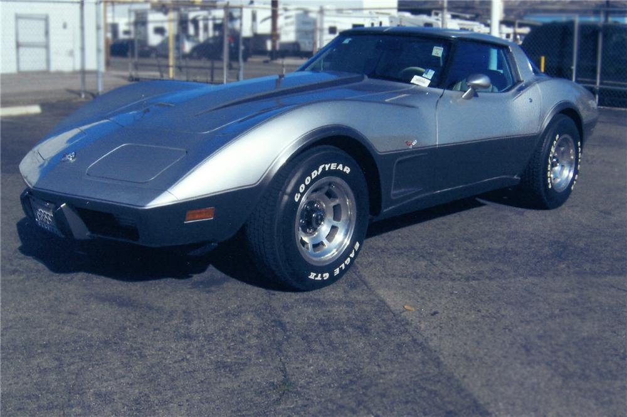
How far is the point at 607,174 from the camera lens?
7371mm

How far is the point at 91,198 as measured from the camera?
3.50 meters

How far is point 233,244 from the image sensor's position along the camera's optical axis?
4422mm

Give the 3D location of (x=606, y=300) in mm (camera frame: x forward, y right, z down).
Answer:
(3801, 1513, 472)

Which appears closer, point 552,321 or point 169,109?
point 552,321

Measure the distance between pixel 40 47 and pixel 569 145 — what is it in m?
22.4

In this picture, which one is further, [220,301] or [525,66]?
[525,66]

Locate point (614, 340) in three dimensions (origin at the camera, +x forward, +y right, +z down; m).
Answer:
(3.28, 1.34, 0.59)

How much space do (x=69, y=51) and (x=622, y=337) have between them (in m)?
24.9

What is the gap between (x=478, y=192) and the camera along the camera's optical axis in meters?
5.05

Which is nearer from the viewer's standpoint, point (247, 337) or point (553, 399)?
point (553, 399)

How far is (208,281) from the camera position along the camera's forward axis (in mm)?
4133

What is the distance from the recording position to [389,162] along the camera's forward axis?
4.20 m

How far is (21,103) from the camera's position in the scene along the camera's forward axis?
1374 cm

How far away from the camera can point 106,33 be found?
27.1m

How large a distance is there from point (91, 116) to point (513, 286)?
2695mm

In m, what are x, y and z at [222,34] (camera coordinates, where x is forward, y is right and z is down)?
(18.20, -2.26, -4.29)

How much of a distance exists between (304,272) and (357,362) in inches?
32.9

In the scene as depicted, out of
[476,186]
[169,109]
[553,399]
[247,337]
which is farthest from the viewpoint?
[476,186]

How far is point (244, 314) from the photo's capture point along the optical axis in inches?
144

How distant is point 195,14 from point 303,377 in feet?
84.4

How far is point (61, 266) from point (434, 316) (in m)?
2.29

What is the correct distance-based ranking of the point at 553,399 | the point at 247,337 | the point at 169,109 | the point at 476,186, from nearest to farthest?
the point at 553,399 < the point at 247,337 < the point at 169,109 < the point at 476,186
